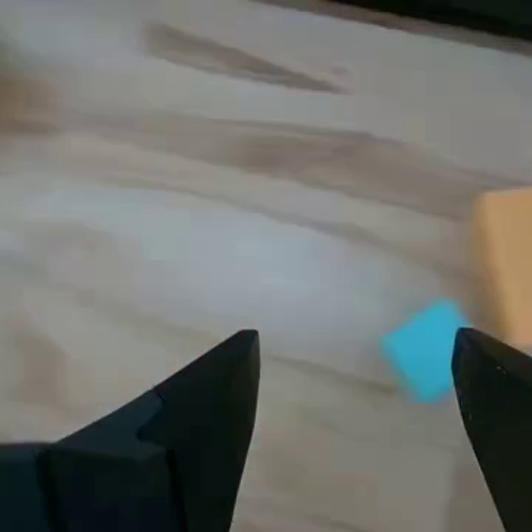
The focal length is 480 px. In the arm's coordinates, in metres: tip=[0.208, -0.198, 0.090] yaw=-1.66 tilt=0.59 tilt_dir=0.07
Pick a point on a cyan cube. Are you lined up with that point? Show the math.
Cyan cube: pixel (429, 350)
Spot straight below the gripper: (362, 363)
Error right in the image ≈ 0.025 m
Error up in the image ≈ 0.004 m
Image right, in the arm's axes = (cos(yaw), sin(yaw)) = (cos(-1.66), sin(-1.66)) = (-0.089, -0.996)
Image up, in the arm's axes = (-sin(yaw), cos(yaw)) = (0.996, -0.089)
Move = error right × image right + error up × image up = 0.025 × (-0.089, -0.996) + 0.004 × (0.996, -0.089) = (0.002, -0.025) m
New position = tip + move = (0.208, -0.198) + (0.002, -0.025) = (0.210, -0.223) m
Distance to move = √(0.002² + (-0.025)²) = 0.025 m
Lined up (within 0.02 m)? 0.025 ≥ 0.02, so no
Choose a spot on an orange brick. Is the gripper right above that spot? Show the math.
Orange brick: pixel (526, 266)
Spot straight below the gripper: (362, 363)
Error right in the image ≈ 0.063 m
Error up in the image ≈ 0.036 m
Image right, in the arm's axes = (cos(yaw), sin(yaw)) = (cos(-1.66), sin(-1.66)) = (-0.089, -0.996)
Image up, in the arm's axes = (-sin(yaw), cos(yaw)) = (0.996, -0.089)
Move = error right × image right + error up × image up = 0.063 × (-0.089, -0.996) + 0.036 × (0.996, -0.089) = (0.030, -0.066) m
New position = tip + move = (0.208, -0.198) + (0.030, -0.066) = (0.238, -0.264) m
Distance to move = √(0.030² + (-0.066)²) = 0.072 m
Lined up (within 0.02 m)? 0.072 ≥ 0.02, so no
